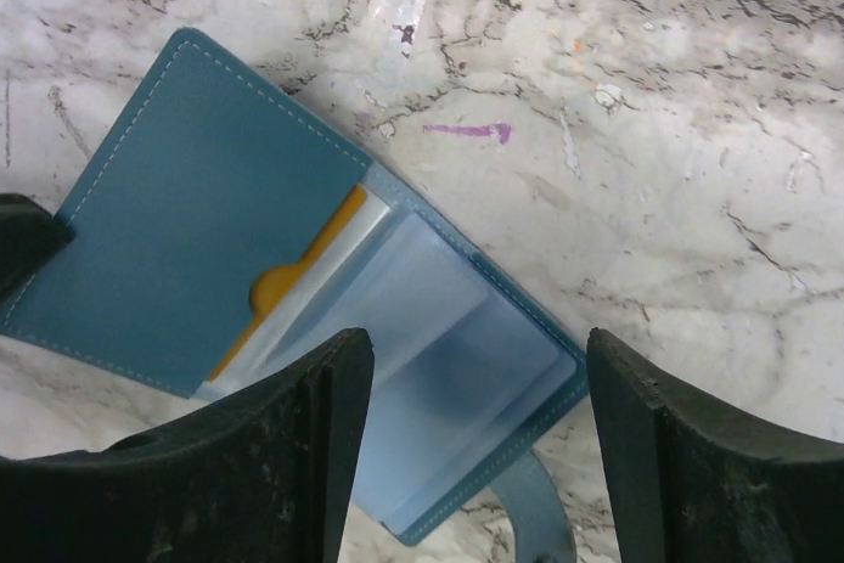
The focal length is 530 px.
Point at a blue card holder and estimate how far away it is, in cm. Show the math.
Location: (221, 174)
Opposite edges: (84, 172), (521, 455)
Apparent span = √((521 - 84)² + (455 - 172)²) = 521 px
Actual span ≈ 15.3 cm
Distance from the camera = focal length · actual span / apparent span = 530 · 15.3 / 521 = 15.6 cm
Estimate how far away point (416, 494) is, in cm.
18.6
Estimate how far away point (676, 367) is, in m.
0.172
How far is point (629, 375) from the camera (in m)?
0.104
